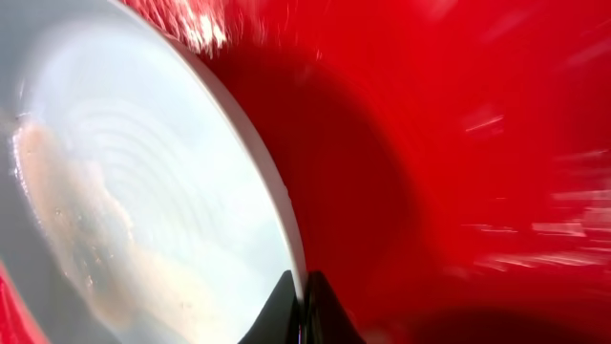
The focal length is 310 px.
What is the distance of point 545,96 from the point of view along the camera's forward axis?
93 millimetres

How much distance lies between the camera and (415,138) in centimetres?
10.6

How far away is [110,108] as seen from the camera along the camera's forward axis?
0.103 meters

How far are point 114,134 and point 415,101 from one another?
10.3 centimetres

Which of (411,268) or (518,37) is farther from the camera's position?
(411,268)

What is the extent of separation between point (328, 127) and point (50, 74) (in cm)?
10.1

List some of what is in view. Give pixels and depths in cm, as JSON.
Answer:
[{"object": "tray", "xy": [458, 143], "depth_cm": 10.2}]

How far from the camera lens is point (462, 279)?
0.111 meters

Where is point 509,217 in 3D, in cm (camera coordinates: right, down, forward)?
(6.9, 1.6, 10.2)

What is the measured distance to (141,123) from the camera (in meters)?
0.101

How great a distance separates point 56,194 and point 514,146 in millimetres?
171

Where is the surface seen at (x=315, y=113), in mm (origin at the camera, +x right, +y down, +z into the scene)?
(5, -21, 115)

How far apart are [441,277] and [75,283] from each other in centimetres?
15.3

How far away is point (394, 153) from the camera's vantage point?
0.358 ft

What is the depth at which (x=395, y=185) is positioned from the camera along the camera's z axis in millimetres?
111

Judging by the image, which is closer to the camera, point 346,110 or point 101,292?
point 346,110

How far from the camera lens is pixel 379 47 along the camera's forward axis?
10.4 centimetres

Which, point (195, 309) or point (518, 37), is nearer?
point (518, 37)
